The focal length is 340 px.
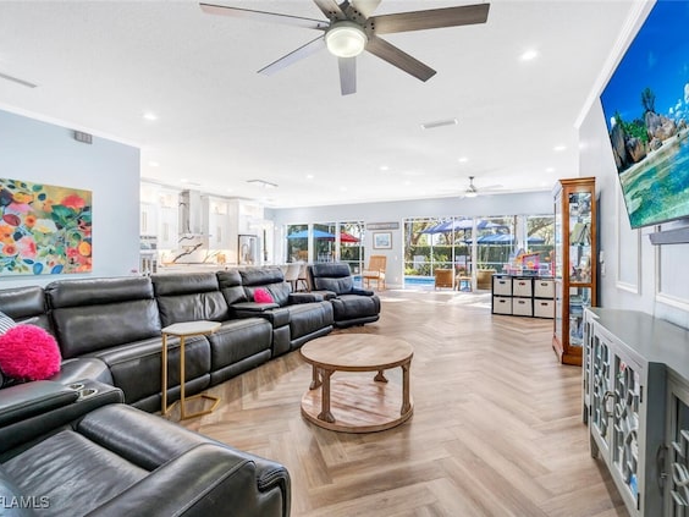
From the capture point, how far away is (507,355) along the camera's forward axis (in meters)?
3.82

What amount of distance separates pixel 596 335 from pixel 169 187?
29.8 ft

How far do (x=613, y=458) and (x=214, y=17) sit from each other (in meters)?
3.51

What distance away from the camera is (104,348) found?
8.91 feet

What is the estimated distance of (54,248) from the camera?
432 centimetres

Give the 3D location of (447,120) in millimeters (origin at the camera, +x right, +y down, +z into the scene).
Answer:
(1295, -1725, 4160)

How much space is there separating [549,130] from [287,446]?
15.9 feet

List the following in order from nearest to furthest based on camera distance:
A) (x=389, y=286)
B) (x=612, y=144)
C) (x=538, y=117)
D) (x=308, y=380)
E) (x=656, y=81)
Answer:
(x=656, y=81) < (x=612, y=144) < (x=308, y=380) < (x=538, y=117) < (x=389, y=286)

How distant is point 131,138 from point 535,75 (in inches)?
207

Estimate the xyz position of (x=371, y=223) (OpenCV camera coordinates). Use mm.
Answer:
(914, -1158, 10957)

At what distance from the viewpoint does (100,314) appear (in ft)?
9.22

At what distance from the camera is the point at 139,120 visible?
436 centimetres

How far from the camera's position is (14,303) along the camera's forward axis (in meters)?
2.36

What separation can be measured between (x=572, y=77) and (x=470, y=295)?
6650 millimetres

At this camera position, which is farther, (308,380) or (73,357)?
(308,380)

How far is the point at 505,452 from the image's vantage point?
1.98m

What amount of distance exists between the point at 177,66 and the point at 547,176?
7.25m

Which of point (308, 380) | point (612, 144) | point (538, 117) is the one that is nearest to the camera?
point (612, 144)

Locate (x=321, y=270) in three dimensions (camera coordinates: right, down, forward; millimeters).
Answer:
(-378, 208, 5808)

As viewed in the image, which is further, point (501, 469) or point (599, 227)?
point (599, 227)

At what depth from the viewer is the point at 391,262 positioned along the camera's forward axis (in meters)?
10.6

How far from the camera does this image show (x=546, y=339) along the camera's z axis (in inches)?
176

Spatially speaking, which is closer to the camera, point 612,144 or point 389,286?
point 612,144
